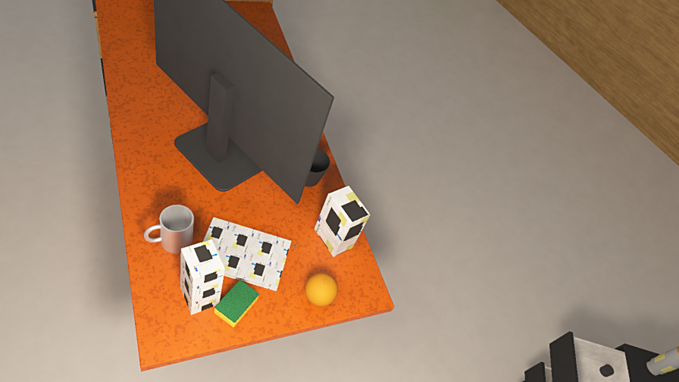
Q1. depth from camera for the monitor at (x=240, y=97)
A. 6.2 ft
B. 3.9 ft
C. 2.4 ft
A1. B. 3.9 ft

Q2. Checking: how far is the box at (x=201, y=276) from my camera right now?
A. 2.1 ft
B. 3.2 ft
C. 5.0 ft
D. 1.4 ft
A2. B. 3.2 ft

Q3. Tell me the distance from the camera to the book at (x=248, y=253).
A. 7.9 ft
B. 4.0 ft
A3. B. 4.0 ft

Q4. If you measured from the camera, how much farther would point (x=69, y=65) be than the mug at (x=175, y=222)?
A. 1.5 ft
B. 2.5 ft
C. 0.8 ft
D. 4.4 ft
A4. D. 4.4 ft

